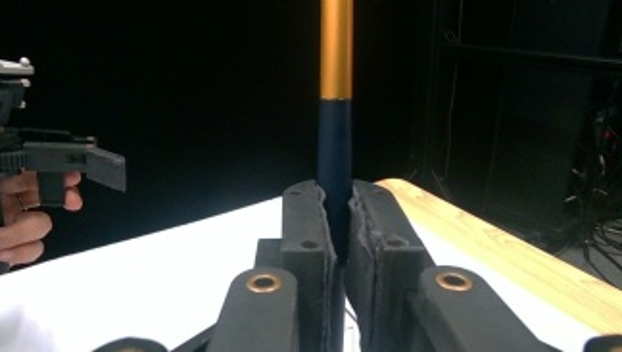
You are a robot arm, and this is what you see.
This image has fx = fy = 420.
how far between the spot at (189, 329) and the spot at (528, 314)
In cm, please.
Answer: 30.6 cm
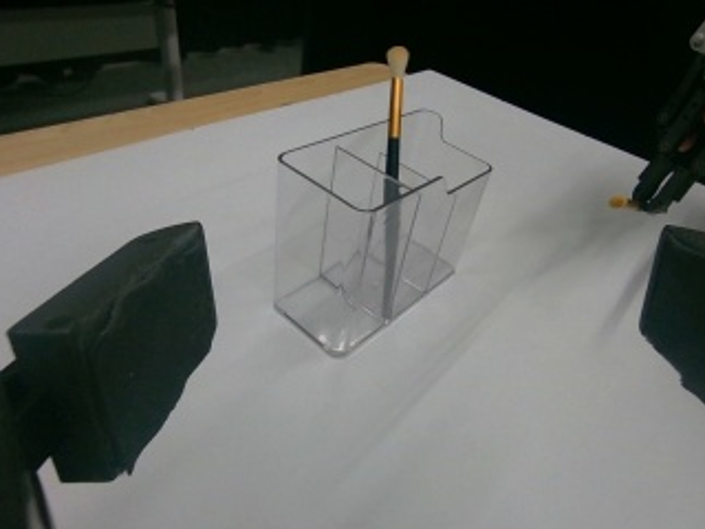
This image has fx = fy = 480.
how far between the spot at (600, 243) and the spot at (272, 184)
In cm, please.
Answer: 29.1 cm
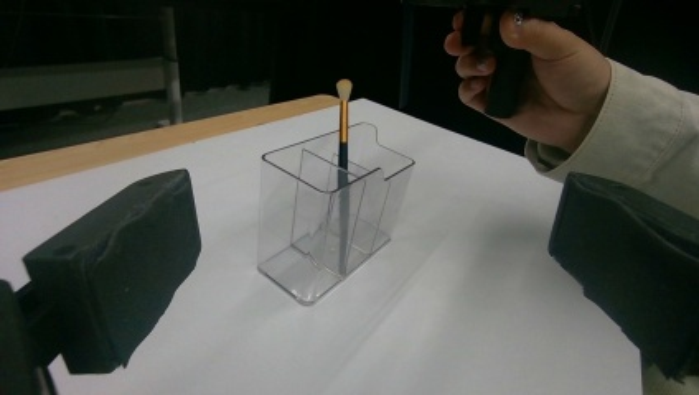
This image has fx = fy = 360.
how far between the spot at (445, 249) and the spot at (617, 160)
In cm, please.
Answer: 16.1 cm
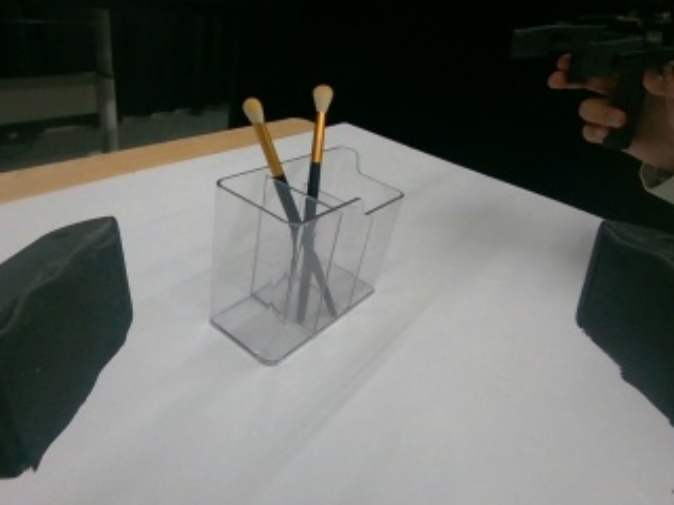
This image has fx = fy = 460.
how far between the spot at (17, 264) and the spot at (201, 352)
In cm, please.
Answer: 22.9 cm
